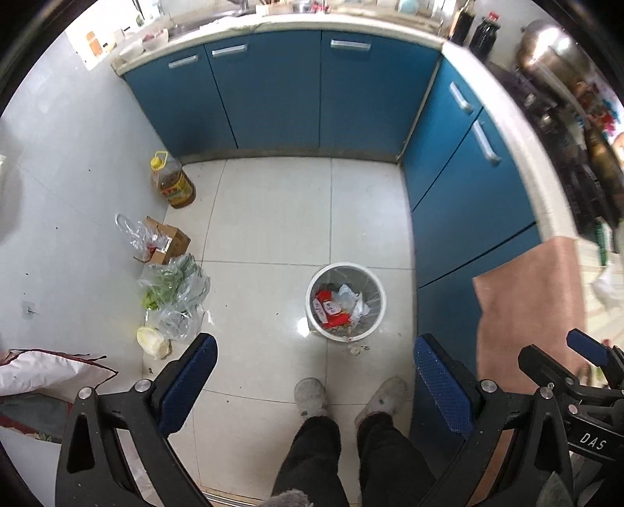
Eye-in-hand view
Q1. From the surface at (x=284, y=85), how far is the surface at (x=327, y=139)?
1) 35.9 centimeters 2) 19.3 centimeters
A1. 1

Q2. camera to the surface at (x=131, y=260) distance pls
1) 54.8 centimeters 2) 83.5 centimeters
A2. 2

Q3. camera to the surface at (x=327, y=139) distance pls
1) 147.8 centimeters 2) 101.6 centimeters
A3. 2

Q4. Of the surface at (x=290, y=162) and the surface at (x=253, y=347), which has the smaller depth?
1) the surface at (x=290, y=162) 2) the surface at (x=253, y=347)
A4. 2

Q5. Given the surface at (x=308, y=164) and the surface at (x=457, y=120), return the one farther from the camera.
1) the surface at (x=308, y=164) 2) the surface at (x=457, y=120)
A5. 1

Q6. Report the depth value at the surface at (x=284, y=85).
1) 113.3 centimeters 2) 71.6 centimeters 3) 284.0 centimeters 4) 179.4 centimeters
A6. 2

